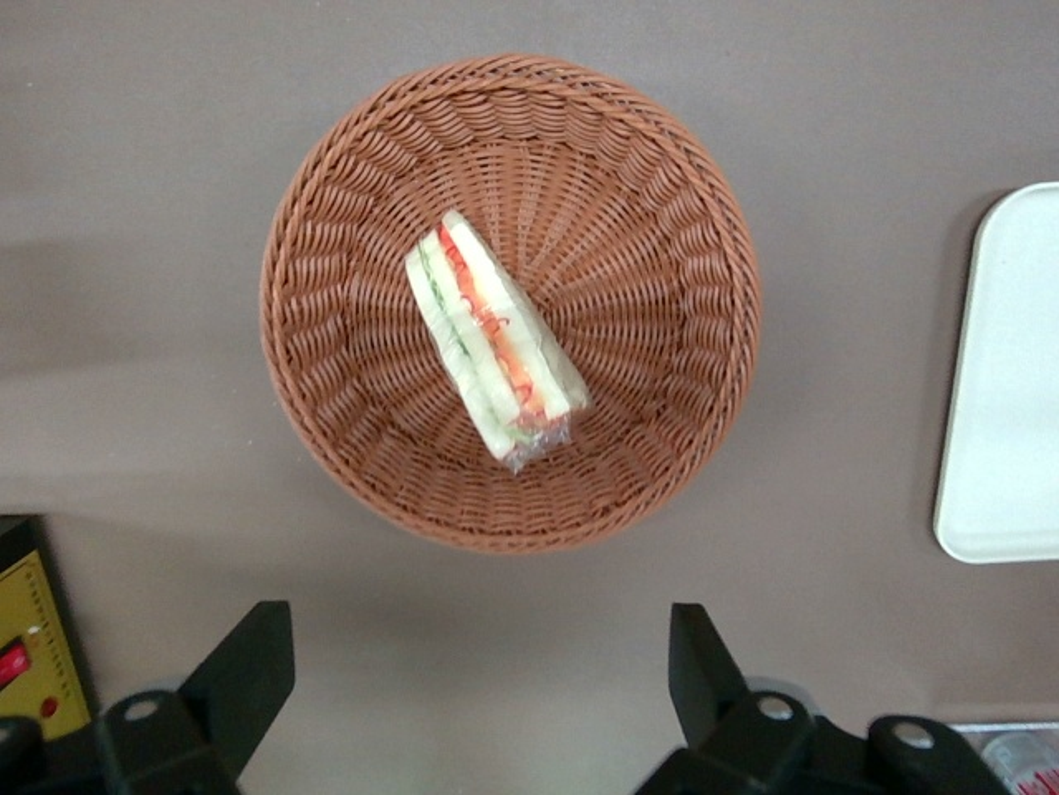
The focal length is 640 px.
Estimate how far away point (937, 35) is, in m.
0.371
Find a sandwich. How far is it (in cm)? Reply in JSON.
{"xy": [493, 340], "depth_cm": 33.3}
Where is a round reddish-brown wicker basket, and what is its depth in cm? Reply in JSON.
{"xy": [662, 199], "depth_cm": 37.6}
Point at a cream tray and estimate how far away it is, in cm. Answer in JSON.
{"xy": [1010, 380], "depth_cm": 43.5}
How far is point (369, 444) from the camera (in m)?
0.425
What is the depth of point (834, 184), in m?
0.398
